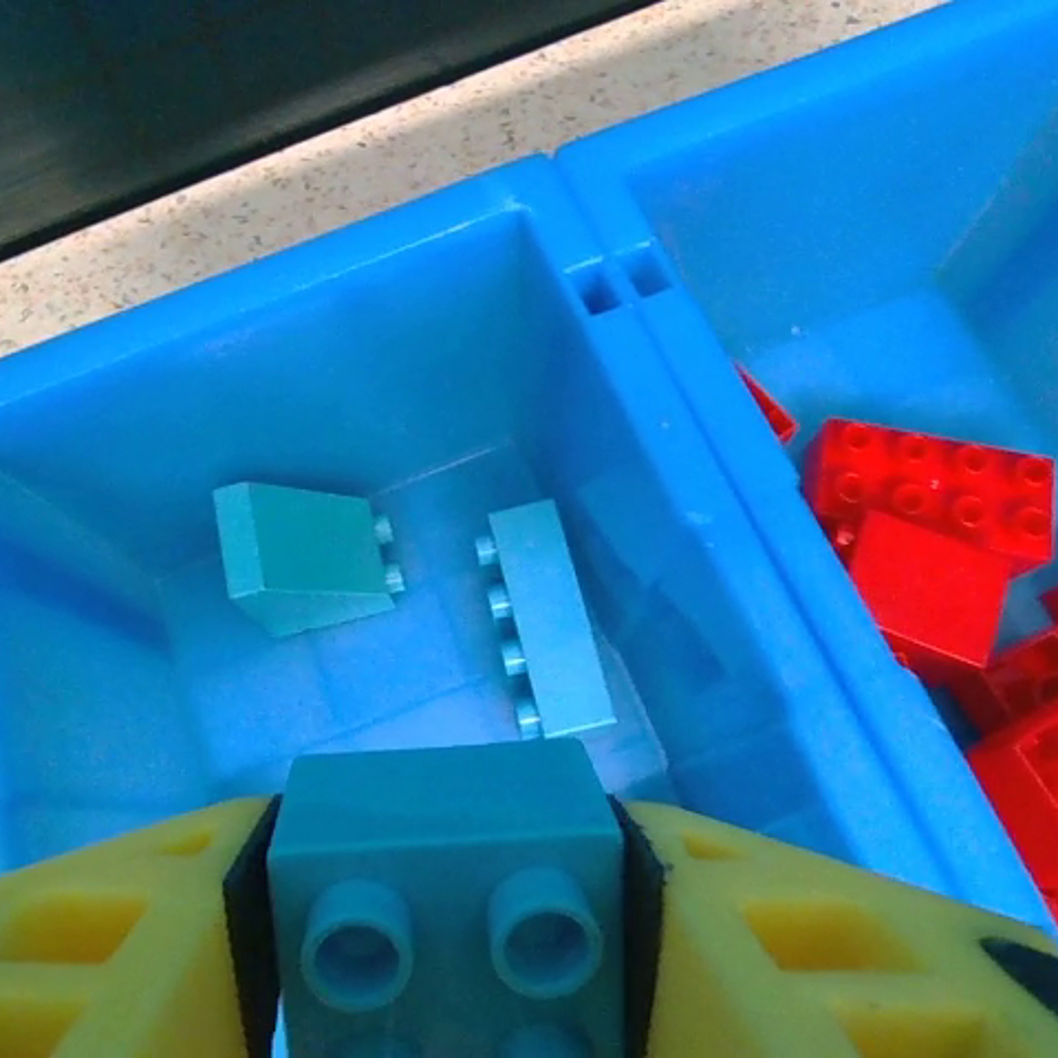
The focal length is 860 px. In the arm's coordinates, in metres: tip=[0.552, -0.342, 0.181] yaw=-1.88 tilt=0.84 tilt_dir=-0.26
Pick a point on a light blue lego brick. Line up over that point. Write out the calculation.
Light blue lego brick: at (446, 880)
Where the gripper would land: (445, 843)
Gap right in the picture ≈ 0.001 m
Gap up in the picture ≈ -0.003 m
Picture right, in the arm's axes = (cos(yaw), sin(yaw)) = (cos(-1.88), sin(-1.88)) = (-0.304, -0.953)
Picture up, in the arm's axes = (-sin(yaw), cos(yaw)) = (0.953, -0.304)
Move = gap right · picture right + gap up · picture up = 0.001 · (-0.304, -0.953) + (-0.003) · (0.953, -0.304) = (-0.003, 0.000) m
New position = tip + move = (0.552, -0.342) + (-0.003, 0.000) = (0.549, -0.342) m
Distance to move = √((-0.003)² + 0.000²) = 0.003 m
Lined up before moving (within 0.02 m)? 0.003 < 0.02, so yes
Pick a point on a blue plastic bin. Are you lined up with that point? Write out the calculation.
Blue plastic bin: at (891, 221)
Where the gripper would land: (445, 843)
Gap right in the picture ≈ 0.118 m
Gap up in the picture ≈ 0.168 m
Picture right, in the arm's axes = (cos(yaw), sin(yaw)) = (cos(-1.88), sin(-1.88)) = (-0.304, -0.953)
Picture up, in the arm's axes = (-sin(yaw), cos(yaw)) = (0.953, -0.304)
Move = gap right · picture right + gap up · picture up = 0.118 · (-0.304, -0.953) + 0.168 · (0.953, -0.304) = (0.124, -0.164) m
New position = tip + move = (0.552, -0.342) + (0.124, -0.164) = (0.676, -0.506) m
Distance to move = √(0.124² + (-0.164)²) = 0.206 m
Lined up (within 0.02 m)? 0.206 ≥ 0.02, so no
